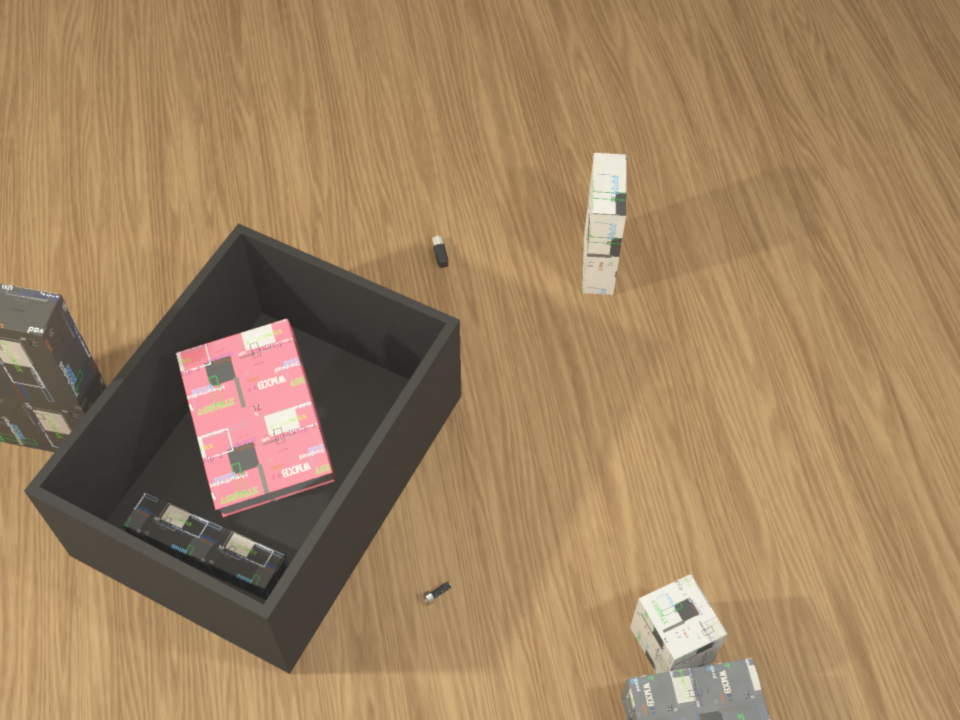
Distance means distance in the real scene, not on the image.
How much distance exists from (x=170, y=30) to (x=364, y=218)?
0.49 meters

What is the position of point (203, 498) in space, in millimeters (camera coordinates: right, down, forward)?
(-328, 164, 1444)

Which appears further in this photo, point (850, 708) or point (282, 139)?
point (282, 139)

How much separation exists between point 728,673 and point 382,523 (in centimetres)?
42.8

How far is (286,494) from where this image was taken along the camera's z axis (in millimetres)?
1334

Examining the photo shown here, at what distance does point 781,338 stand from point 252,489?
70.7 cm

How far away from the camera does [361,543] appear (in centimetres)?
138.3

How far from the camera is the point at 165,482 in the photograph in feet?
4.77

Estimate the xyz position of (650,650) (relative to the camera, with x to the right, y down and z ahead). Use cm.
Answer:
(18.5, 31.5, 132.1)

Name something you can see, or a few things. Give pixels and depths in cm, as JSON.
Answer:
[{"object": "bolt", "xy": [436, 593], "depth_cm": 137.2}, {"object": "plug", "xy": [440, 252], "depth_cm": 162.5}]

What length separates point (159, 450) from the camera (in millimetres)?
1478

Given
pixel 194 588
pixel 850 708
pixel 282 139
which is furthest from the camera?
pixel 282 139

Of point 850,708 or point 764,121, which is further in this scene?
point 764,121

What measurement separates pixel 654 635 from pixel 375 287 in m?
0.50

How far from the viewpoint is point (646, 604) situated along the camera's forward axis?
1.28 metres

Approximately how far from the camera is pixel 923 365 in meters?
1.55

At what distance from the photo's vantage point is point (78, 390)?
1.34 meters

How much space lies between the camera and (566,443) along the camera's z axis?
4.881 ft
